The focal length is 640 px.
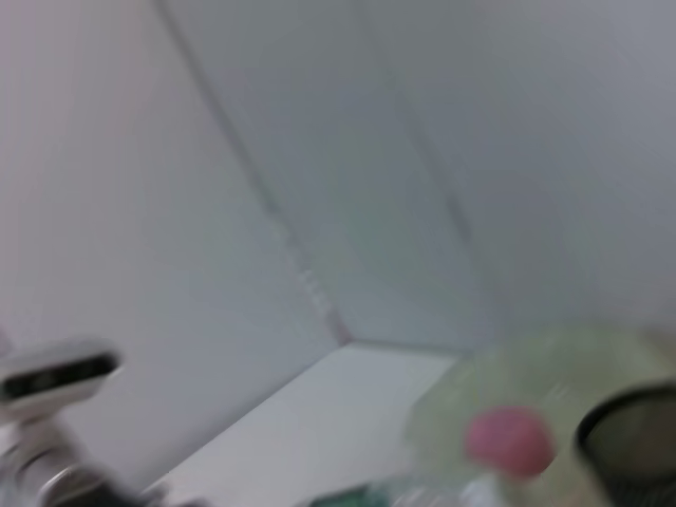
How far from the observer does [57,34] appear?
2.705 feet

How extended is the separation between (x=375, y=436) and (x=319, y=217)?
323mm

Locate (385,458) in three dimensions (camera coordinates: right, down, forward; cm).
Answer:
(4.0, 20.3, 64.0)

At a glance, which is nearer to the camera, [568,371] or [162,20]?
[568,371]

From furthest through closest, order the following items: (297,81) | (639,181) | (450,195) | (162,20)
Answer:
(162,20)
(297,81)
(450,195)
(639,181)

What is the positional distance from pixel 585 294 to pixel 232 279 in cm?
53.0

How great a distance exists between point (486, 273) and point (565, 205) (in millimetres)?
149

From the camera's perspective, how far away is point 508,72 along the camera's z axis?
1.685ft

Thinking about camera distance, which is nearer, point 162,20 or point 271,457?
point 271,457

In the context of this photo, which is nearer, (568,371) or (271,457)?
(568,371)

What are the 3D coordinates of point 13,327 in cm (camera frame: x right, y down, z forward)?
(-42.1, 9.3, 81.9)

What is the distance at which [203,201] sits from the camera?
36.39 inches

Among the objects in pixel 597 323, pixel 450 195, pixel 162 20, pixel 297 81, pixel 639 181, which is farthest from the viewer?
pixel 162 20

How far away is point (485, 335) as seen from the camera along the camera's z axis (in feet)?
2.409

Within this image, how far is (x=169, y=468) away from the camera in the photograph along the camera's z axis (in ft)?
2.989

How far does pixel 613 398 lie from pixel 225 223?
26.26 inches

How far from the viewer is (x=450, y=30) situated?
539mm

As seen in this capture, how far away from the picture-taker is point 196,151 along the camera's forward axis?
920 millimetres

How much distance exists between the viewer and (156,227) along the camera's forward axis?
89.5 centimetres

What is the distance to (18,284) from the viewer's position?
820 millimetres

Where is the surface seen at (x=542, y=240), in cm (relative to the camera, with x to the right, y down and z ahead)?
(17.9, -1.3, 58.1)

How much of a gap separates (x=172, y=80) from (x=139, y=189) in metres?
0.162

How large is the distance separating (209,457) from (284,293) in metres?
0.261
